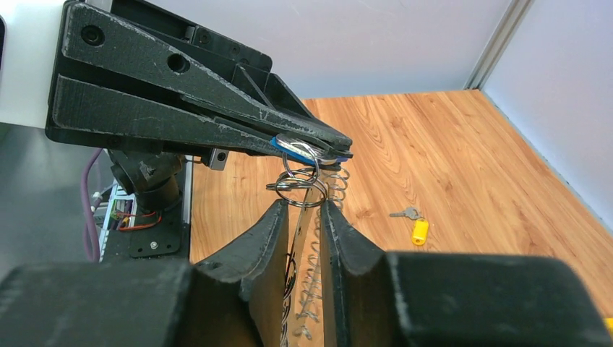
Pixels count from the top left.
Camera distance of the surface at 466,245? A rough figure will do. Answer in a sentence.
Answer:
The camera's distance to the surface at 466,245 comes out to 50 centimeters.
Measure how far the surface at 15,37 and the surface at 155,178 are from each other. A rough figure will do. Answer in a sentence.
Answer:
The real-world distance between the surface at 15,37 and the surface at 155,178 is approximately 31 centimeters.
If you stretched a string from the surface at 466,245 straight to the surface at 376,203, how long would it be? A rough figure will do. Answer in a sentence.
Answer:
The distance from the surface at 466,245 to the surface at 376,203 is 16 centimeters.
Identify the one closer to the camera: the surface at 15,37 or the surface at 519,141. Answer in a sentence.
Answer:
Looking at the surface at 15,37 and the surface at 519,141, what sits nearer the lens is the surface at 15,37.
Along the viewing direction, how far away is the surface at 252,293? A rough figure will do. Answer in a sentence.
Answer:
Looking through the camera, the surface at 252,293 is about 5 centimeters away.
If you measured straight from the surface at 519,141 to the surface at 252,293 with a ruler, what would you get? A rough figure will do. Answer in a sentence.
Answer:
From the surface at 519,141 to the surface at 252,293 it is 80 centimeters.
